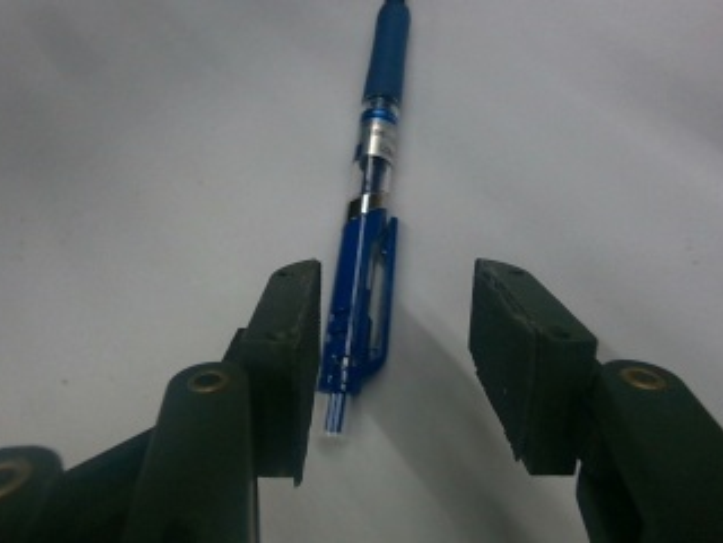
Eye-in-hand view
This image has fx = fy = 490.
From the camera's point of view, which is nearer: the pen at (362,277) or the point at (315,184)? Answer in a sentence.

Of the point at (315,184) and the pen at (362,277), the one nearer the lens is the pen at (362,277).

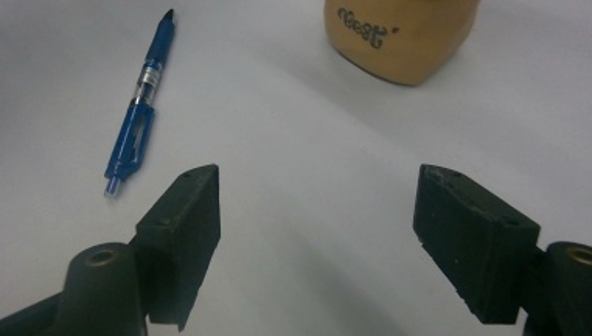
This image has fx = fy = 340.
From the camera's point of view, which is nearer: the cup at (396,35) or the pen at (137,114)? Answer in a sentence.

Of the pen at (137,114) and the cup at (396,35), the one nearer the lens is the cup.

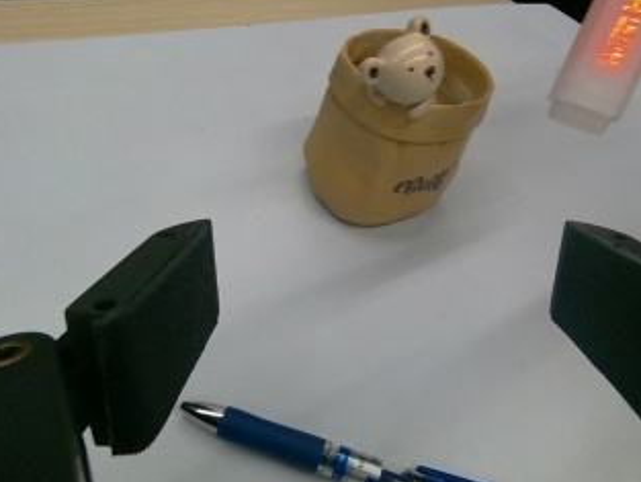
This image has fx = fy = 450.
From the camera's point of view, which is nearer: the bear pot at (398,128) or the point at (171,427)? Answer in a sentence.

Of the point at (171,427) and the bear pot at (398,128), the one nearer the lens is the point at (171,427).

